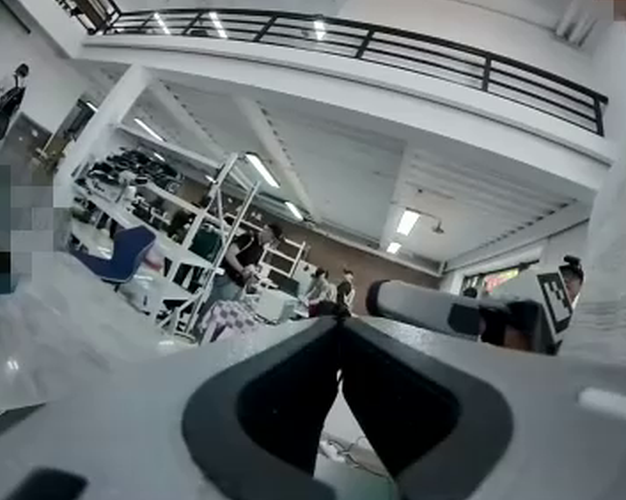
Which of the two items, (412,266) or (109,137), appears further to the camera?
(412,266)

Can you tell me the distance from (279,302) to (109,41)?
457.1 cm

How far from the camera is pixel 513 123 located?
161.0 cm

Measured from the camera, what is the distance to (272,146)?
3.815 metres

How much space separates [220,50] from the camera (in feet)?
7.285

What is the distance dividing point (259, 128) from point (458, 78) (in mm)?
2528

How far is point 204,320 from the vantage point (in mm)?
2594

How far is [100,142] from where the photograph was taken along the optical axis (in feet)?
8.772

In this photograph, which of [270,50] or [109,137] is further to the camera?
[109,137]

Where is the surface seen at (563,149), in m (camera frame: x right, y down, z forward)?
(2.044, -0.709, 1.553)

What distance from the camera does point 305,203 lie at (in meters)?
5.919

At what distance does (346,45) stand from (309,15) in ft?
2.737

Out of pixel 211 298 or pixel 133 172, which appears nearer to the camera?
pixel 133 172

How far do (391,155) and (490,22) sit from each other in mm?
2287

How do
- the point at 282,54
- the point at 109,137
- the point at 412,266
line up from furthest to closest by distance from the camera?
the point at 412,266 > the point at 109,137 > the point at 282,54

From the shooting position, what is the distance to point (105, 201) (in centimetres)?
253.1

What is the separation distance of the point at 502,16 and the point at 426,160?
2394mm

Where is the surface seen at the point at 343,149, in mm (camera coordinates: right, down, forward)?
(392, -1316, 3345)

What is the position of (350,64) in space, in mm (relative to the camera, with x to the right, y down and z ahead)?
(302, -1567, 1910)

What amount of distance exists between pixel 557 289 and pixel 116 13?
262.04 inches

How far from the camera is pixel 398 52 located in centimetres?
219.7

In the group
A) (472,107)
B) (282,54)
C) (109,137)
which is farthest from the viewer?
(109,137)

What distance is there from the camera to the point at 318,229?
6.502m
